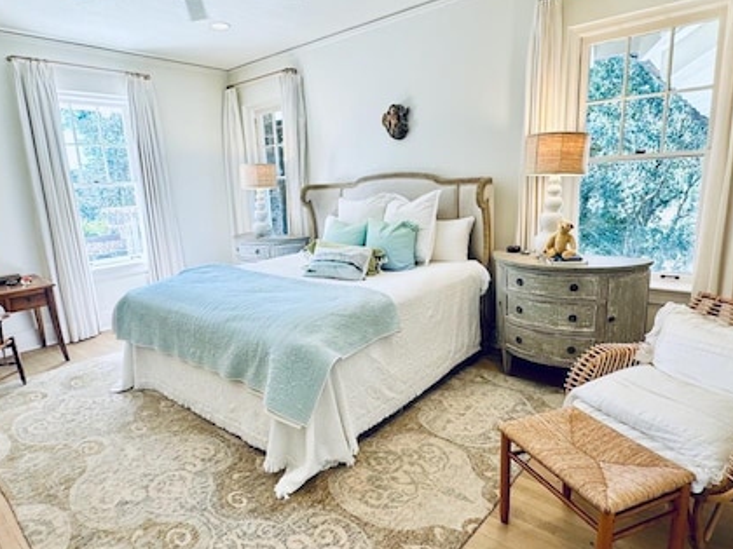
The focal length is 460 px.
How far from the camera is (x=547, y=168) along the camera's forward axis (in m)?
2.91

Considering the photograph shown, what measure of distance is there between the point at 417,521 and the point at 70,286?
12.9 ft

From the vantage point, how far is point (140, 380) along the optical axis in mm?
3175

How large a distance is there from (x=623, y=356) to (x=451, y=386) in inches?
47.3

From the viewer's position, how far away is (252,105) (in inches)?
210

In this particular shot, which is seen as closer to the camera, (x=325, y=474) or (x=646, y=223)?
(x=325, y=474)

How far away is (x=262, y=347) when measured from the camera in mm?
2163

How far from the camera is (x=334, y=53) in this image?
4.43 meters

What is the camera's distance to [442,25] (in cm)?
368

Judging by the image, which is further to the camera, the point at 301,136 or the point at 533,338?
the point at 301,136

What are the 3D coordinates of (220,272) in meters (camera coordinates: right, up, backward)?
(-1.00, 0.00, -3.21)

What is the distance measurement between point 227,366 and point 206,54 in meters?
3.79

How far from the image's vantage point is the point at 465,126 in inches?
145

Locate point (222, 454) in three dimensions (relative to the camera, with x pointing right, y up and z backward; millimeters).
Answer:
(-749, -942, -2378)

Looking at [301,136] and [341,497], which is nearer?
[341,497]

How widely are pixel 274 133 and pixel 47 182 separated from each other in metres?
2.27

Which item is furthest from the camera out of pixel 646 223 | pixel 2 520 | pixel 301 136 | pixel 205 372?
pixel 301 136

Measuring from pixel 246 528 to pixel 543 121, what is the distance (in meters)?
2.99

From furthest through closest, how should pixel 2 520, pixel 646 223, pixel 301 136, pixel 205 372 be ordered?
pixel 301 136
pixel 646 223
pixel 205 372
pixel 2 520

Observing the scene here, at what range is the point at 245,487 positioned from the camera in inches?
82.5

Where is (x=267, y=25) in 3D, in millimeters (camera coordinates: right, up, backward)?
(-832, 2094, -4037)

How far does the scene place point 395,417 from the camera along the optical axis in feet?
8.84

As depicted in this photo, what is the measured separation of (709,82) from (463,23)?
168 centimetres
